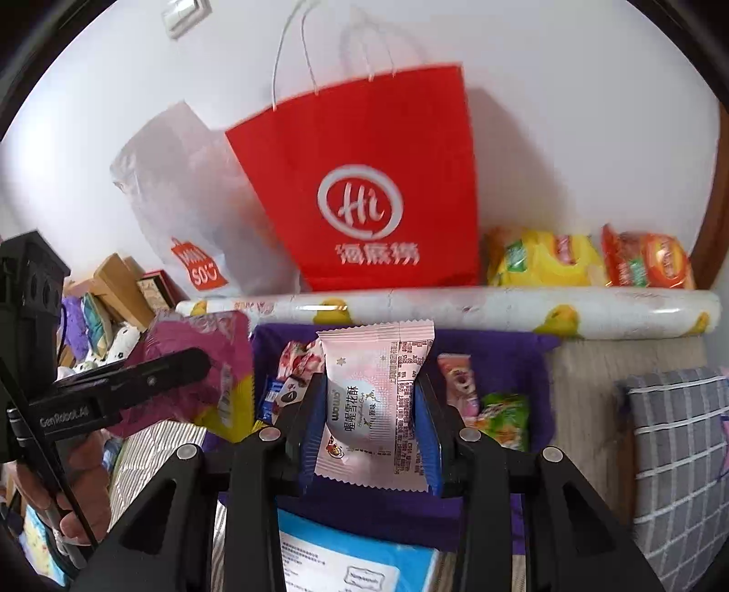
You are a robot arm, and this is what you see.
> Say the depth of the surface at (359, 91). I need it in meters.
0.169 m
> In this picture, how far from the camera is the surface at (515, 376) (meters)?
0.246 m
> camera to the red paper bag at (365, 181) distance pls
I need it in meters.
0.235 m
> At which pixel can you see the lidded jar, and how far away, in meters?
I'd need a view that shows the lidded jar, and this one doesn't.
